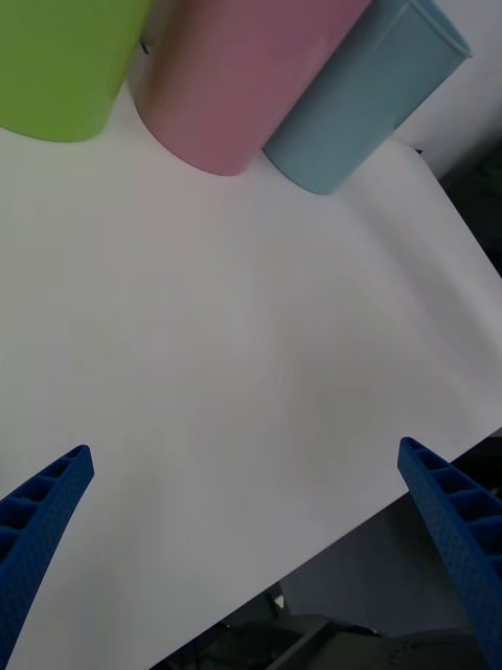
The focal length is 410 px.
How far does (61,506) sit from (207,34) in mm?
388

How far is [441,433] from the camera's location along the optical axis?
1.505 feet

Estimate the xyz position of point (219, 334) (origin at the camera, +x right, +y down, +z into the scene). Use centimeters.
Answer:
(-2.4, -0.2, 33.2)

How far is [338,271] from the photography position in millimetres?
496

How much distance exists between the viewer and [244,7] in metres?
0.334

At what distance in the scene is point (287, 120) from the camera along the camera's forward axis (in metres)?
0.533

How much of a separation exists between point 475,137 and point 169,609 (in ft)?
4.129

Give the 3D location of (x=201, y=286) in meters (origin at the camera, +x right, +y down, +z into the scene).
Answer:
(-0.041, -0.043, 0.350)

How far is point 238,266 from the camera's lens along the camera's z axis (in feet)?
1.300

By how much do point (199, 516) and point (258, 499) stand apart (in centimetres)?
4.7

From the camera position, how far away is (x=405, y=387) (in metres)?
0.455

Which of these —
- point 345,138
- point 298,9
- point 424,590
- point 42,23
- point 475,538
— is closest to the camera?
point 475,538

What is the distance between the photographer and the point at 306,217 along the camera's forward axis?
0.527m

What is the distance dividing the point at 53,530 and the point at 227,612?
0.515 feet

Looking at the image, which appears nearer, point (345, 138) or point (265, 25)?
point (265, 25)

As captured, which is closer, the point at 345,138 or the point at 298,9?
the point at 298,9

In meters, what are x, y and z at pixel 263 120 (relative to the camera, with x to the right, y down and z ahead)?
(0.014, -0.224, 0.423)

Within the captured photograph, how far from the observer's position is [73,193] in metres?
0.326

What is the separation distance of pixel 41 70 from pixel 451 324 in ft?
1.872

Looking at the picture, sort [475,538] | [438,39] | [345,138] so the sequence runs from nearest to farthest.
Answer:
[475,538]
[438,39]
[345,138]

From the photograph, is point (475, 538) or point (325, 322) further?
point (325, 322)

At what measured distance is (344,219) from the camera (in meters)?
0.580

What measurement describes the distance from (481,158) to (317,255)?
3.234 ft
